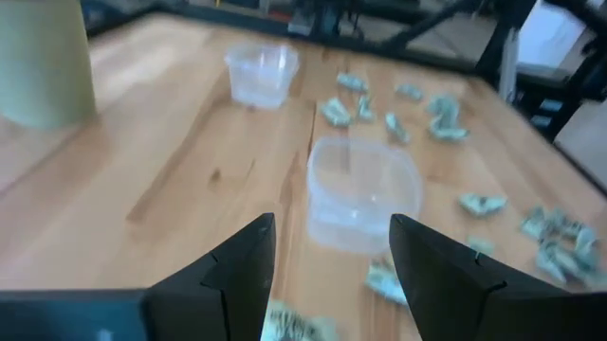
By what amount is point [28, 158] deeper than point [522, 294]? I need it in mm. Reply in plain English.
Around 159 millimetres, I think.
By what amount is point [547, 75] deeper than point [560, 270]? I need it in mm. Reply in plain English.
Around 445 millimetres, I think.
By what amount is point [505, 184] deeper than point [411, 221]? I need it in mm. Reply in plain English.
Around 183 millimetres, I think.
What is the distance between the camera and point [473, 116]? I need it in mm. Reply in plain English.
365 millimetres.
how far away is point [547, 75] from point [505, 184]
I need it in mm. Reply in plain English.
approx 562 millimetres
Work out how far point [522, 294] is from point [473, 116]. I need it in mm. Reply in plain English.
The distance is about 360 millimetres.
